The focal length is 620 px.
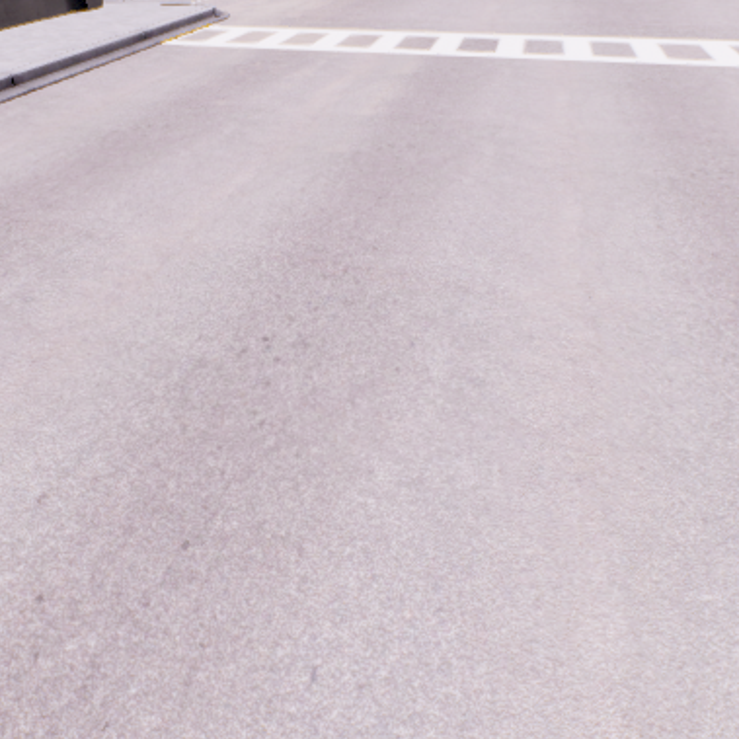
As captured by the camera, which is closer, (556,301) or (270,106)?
(556,301)

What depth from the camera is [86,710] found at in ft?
8.18

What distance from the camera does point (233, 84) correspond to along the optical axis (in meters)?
11.4

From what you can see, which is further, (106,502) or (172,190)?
(172,190)

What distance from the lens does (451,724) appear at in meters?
2.66

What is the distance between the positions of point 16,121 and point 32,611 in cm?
914

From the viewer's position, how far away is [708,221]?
697 centimetres

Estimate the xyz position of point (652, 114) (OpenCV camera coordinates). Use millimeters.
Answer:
(4198, -3927, 10248)

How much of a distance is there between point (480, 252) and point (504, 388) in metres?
2.09

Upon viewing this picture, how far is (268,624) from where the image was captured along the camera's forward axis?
290cm

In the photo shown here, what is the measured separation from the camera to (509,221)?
6.76 meters

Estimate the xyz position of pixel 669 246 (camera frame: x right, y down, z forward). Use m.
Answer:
(2.77, -1.18, 6.43)

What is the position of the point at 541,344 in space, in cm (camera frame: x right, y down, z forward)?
(123, -20, 494)

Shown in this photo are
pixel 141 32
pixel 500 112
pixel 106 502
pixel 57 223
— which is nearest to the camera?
pixel 106 502

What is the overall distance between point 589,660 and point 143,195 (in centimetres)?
629

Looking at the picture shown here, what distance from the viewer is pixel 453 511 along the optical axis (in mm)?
3556

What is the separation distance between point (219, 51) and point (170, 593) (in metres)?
14.2

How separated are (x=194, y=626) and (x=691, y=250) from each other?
5671 mm

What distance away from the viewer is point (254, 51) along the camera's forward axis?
14.0m

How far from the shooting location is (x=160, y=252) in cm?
581

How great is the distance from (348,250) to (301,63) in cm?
889

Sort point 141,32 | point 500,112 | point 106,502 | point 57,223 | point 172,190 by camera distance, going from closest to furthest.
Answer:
point 106,502 < point 57,223 < point 172,190 < point 500,112 < point 141,32

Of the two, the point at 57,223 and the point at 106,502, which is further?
the point at 57,223
